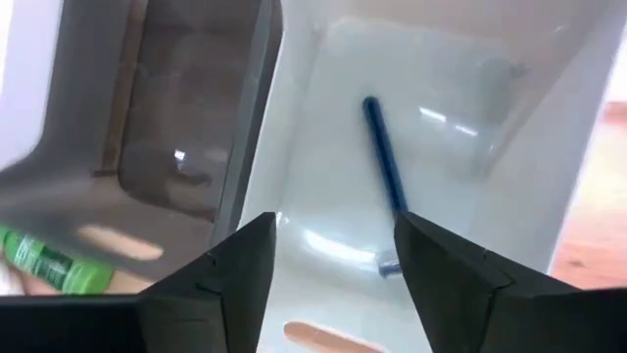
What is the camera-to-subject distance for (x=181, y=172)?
243 millimetres

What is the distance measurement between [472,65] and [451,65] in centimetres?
1.3

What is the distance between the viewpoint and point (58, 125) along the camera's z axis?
20.1 cm

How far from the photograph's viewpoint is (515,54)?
182 mm

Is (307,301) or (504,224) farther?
(307,301)

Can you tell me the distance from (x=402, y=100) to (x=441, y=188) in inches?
2.43

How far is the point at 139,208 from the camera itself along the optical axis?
0.238 metres

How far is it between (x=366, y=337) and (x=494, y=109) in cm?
17.2

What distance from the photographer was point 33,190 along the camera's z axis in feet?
0.625

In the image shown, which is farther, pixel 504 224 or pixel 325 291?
pixel 325 291

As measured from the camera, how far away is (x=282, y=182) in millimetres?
217

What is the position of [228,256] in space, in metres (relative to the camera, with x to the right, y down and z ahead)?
(-0.019, 0.018, 0.073)

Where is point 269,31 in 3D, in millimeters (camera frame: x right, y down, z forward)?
(-18, -64, 143)

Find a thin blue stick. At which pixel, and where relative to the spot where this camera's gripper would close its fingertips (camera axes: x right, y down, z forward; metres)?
[385, 168], offset (0.037, -0.023, 0.094)

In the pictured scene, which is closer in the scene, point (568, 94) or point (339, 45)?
point (568, 94)

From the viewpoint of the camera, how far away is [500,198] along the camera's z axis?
180 mm

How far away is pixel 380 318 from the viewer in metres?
0.219

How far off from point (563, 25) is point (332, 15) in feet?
0.403
